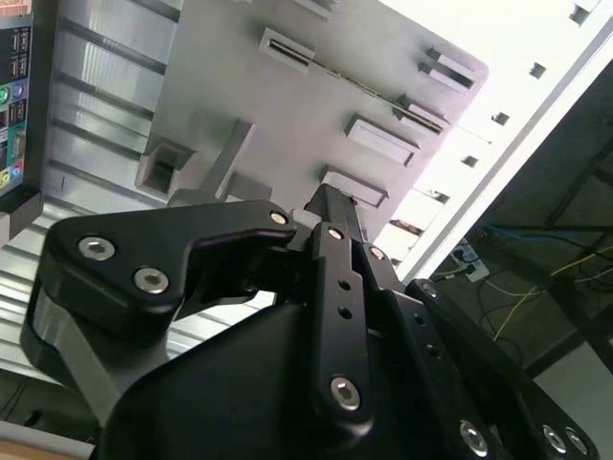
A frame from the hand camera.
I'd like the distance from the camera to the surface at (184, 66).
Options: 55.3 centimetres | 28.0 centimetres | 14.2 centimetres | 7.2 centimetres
28.0 centimetres
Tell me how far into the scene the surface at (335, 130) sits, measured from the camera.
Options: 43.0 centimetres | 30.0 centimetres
30.0 centimetres
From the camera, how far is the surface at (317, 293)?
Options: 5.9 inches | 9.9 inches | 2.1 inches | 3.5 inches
3.5 inches
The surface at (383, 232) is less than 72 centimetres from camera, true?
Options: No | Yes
Yes
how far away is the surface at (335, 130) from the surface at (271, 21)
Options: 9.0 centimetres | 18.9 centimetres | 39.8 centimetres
9.0 centimetres
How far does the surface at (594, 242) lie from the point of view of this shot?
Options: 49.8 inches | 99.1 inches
49.8 inches
